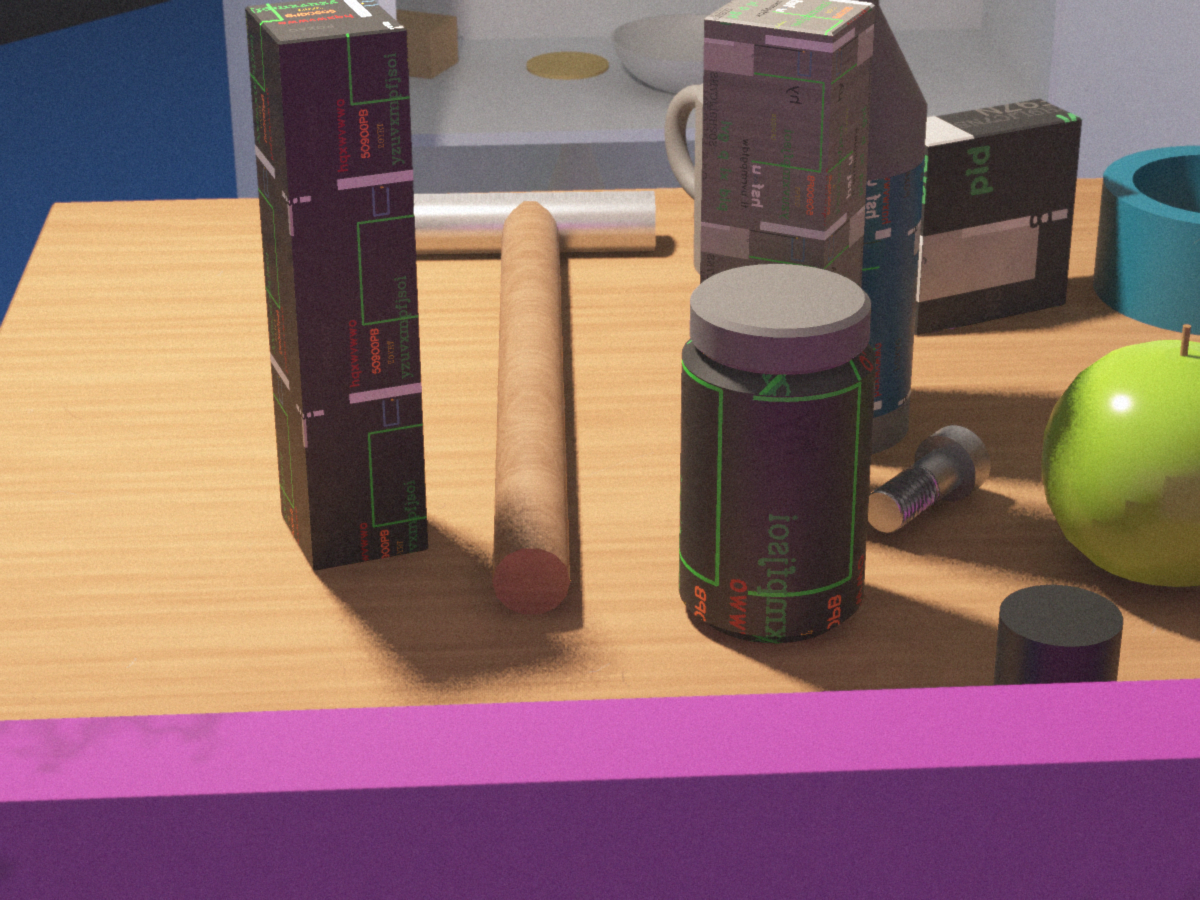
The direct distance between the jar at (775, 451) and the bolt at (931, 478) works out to 11.9 centimeters.
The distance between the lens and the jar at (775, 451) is 71.4 centimeters.
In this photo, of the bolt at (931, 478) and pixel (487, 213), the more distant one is pixel (487, 213).
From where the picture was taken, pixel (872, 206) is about 82.6 centimeters away.
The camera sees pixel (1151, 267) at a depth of 96.8 centimeters.
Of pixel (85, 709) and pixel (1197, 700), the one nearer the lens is pixel (1197, 700).
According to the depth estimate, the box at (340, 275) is 75.2 centimeters from the camera.
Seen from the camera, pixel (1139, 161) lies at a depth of 101.5 centimeters.
